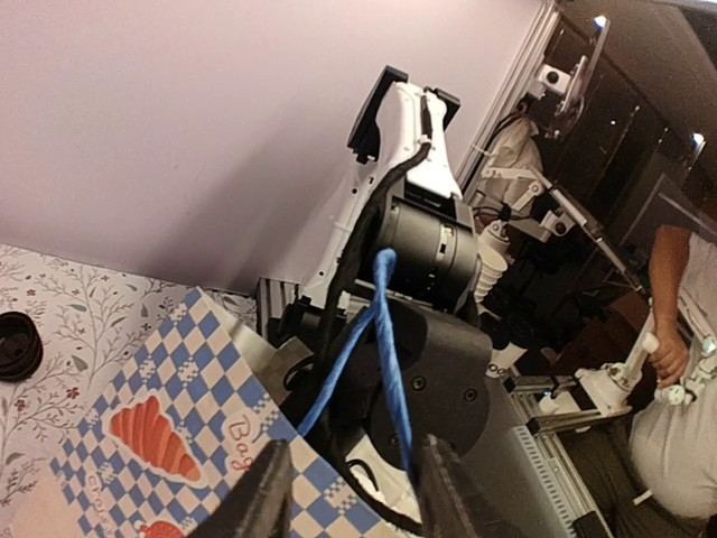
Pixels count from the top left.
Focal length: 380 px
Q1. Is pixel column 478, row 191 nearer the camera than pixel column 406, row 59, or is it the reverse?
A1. pixel column 406, row 59

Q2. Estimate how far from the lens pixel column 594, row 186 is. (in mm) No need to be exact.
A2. 3485

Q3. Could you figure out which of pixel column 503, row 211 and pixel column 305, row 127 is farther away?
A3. pixel column 503, row 211

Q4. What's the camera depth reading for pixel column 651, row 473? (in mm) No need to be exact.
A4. 583

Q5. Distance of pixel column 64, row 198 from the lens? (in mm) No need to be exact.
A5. 531

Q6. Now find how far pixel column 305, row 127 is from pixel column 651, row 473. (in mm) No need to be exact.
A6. 1011

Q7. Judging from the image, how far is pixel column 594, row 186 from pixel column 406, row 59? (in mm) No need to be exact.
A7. 3855

